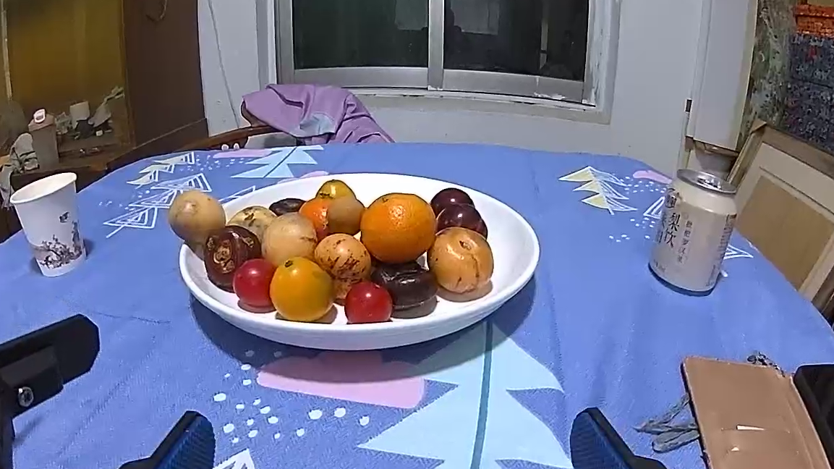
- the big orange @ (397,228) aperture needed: 4.6 cm
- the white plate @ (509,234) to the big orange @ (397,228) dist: 11.4 cm
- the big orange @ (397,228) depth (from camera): 26.6 cm
